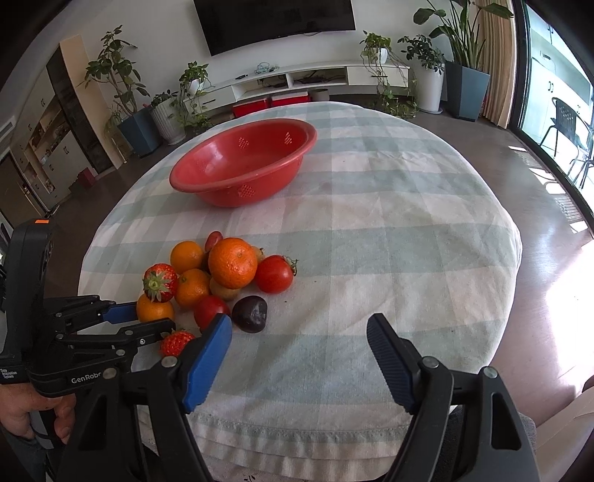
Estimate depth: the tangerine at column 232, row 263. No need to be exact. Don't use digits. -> Sixteen centimetres
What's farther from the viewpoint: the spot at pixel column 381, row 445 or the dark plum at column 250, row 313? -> The dark plum at column 250, row 313
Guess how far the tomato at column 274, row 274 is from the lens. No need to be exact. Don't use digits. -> Eighteen centimetres
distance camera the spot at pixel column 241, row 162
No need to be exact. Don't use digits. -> Thirty-three centimetres
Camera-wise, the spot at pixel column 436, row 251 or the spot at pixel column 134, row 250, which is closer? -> The spot at pixel column 436, row 251
